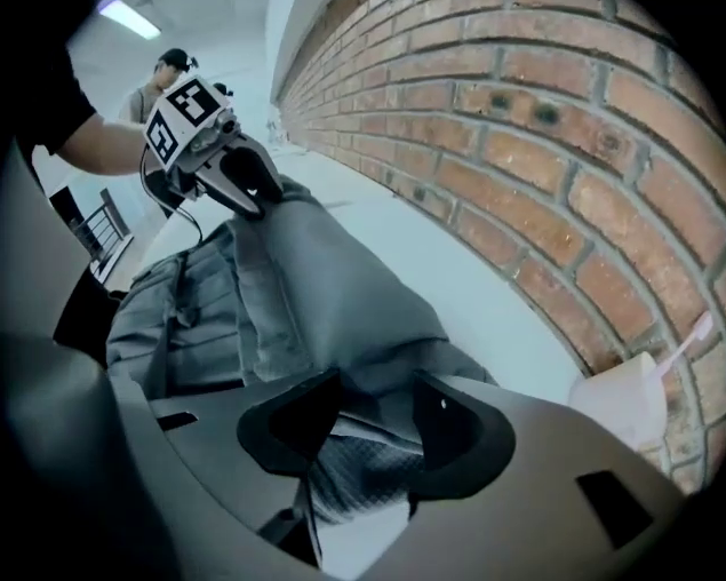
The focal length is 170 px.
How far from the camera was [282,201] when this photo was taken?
0.224m

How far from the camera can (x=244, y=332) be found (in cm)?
12.8

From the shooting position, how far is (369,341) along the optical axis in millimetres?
108

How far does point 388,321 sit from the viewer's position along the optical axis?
4.43 inches

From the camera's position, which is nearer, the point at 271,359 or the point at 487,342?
the point at 271,359

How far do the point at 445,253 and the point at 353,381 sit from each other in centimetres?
21.4

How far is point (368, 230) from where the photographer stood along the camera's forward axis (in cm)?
26.8

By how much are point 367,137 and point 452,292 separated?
0.448m

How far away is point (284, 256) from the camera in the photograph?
149mm

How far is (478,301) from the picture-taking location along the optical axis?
17.9 cm

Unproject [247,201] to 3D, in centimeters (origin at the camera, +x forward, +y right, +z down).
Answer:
(17.8, -14.3, -10.8)

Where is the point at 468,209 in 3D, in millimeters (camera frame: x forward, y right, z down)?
(218, 156, -121)

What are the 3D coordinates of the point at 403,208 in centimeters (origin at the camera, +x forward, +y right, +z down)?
(32.0, 7.9, -16.4)

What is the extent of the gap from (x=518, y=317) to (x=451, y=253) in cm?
12.7

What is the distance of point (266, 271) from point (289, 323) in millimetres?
56

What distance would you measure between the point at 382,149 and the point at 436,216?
222 millimetres

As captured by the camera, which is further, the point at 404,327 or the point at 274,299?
the point at 274,299

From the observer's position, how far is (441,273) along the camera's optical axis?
20.7 centimetres

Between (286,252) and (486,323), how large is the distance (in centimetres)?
21.6

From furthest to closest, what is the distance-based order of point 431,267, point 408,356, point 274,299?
point 431,267, point 274,299, point 408,356

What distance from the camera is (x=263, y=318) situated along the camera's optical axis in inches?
4.94

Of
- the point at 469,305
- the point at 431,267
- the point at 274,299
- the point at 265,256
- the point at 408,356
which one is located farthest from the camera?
the point at 431,267

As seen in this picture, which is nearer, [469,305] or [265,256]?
[265,256]
